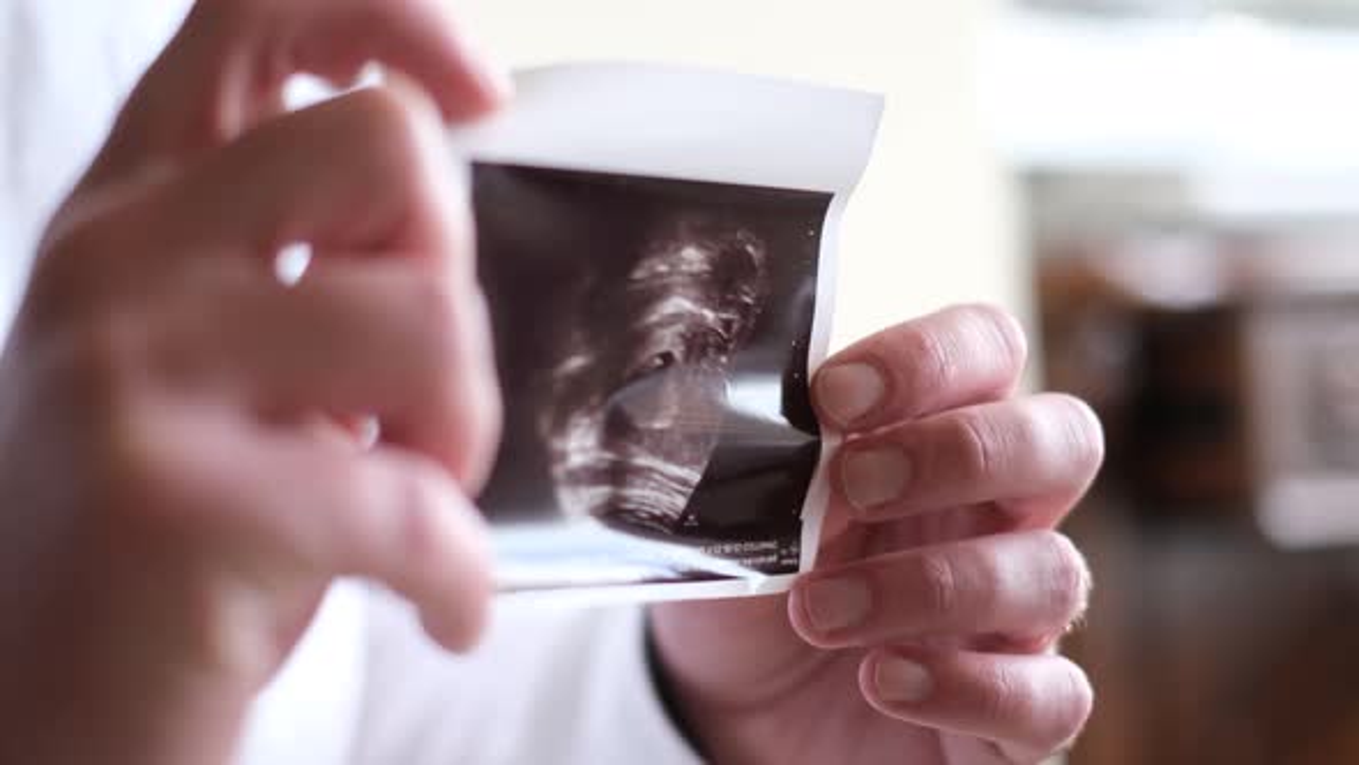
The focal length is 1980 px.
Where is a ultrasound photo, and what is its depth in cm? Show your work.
Pixel: (657, 321)
Endpoints: (643, 597), (676, 67)
Apparent size = sqrt((676 - 643)**2 + (597 - 67)**2) = 531 px
Real size ~ 9.5 cm
Distance = focal length * real size / apparent size = 1980 * 9.5 / 531 = 35.4 cm
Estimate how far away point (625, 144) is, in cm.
34.1
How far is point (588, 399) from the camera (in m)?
0.350
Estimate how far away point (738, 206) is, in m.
0.360
